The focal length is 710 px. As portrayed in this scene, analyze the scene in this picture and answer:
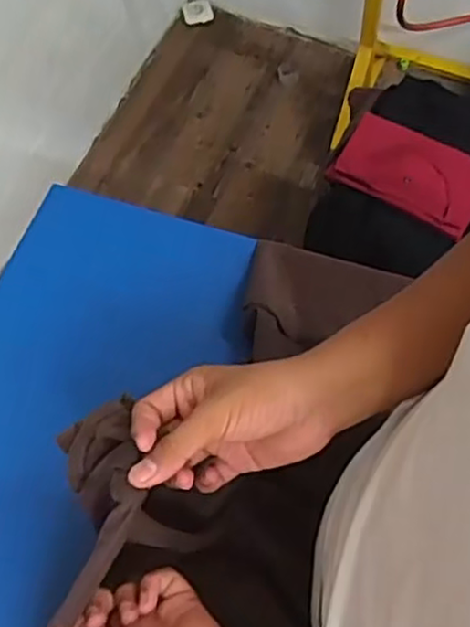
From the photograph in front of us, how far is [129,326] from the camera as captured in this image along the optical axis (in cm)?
88.8

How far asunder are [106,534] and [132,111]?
1.599m

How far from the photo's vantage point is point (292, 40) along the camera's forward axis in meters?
2.029

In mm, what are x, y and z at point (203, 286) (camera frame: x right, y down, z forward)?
(-37, -34, 887)

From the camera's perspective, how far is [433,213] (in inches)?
44.80

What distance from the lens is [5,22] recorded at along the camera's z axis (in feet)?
4.618

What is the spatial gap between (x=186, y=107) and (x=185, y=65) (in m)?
0.130

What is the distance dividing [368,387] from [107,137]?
1612mm

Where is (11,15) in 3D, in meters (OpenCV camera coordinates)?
(-0.430, -0.580, 1.413)

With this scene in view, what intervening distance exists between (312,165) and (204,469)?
1.479m

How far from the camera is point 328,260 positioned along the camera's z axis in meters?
0.848

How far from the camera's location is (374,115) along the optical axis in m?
1.220

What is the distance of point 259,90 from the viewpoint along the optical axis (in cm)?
195.4

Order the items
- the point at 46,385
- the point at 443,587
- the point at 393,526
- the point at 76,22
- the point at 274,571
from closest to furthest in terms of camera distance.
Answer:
the point at 443,587 < the point at 393,526 < the point at 274,571 < the point at 46,385 < the point at 76,22

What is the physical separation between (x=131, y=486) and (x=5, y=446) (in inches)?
17.41

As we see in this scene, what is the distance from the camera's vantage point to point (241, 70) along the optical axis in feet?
6.471

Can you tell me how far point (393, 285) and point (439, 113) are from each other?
0.551 m

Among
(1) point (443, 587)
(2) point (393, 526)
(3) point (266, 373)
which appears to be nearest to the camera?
(1) point (443, 587)

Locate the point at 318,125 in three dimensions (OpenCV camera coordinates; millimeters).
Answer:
(232, -519, 1927)

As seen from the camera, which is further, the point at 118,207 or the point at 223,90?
the point at 223,90

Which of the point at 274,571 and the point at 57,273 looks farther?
the point at 57,273

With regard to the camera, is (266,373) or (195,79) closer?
(266,373)

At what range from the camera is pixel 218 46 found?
198.7 cm
